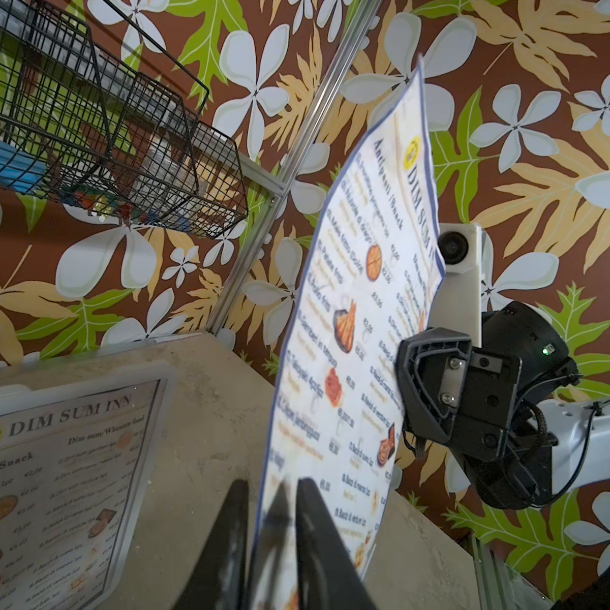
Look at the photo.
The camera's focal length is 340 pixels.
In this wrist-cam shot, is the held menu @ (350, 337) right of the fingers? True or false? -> true
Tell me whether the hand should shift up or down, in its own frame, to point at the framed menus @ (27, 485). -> Go down.
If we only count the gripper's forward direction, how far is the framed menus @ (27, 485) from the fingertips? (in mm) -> That'd be 74 mm.
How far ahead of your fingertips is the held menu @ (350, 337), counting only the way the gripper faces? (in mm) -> Around 44 mm forward.
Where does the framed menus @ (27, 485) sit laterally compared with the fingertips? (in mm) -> Approximately 150 mm to the left.
